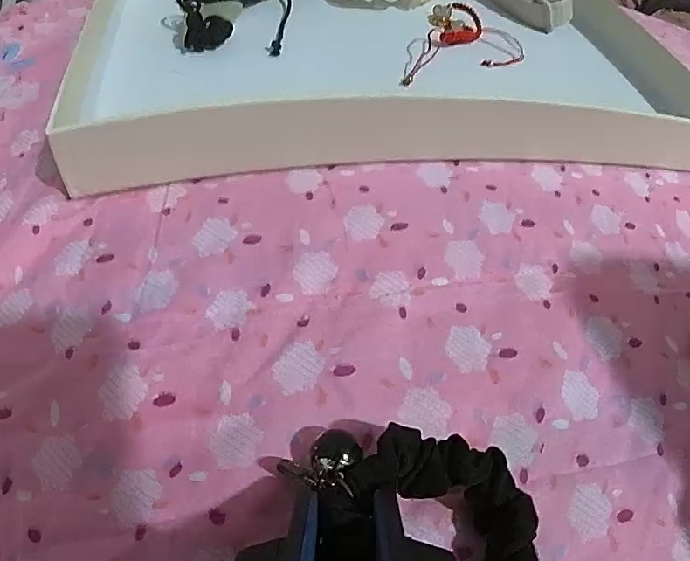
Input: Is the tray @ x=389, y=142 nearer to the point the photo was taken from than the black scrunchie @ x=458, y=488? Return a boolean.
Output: false
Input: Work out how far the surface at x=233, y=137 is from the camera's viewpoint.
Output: roughly 187 mm
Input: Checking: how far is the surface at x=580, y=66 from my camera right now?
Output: roughly 294 mm
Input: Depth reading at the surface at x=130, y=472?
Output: roughly 127 mm
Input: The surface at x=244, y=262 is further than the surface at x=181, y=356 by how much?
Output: roughly 24 mm
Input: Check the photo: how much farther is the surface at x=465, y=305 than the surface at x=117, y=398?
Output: roughly 30 mm
